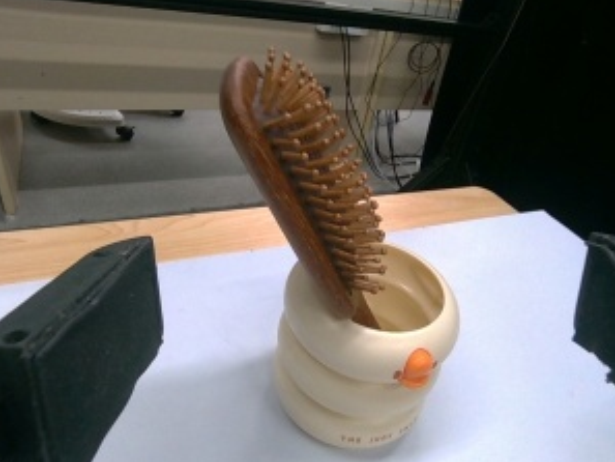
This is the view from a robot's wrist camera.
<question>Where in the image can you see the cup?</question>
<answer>column 365, row 359</answer>
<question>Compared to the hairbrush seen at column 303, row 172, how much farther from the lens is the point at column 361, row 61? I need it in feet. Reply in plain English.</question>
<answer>Compared with the hairbrush seen at column 303, row 172, the point at column 361, row 61 is farther from the lens by 4.4ft.</answer>
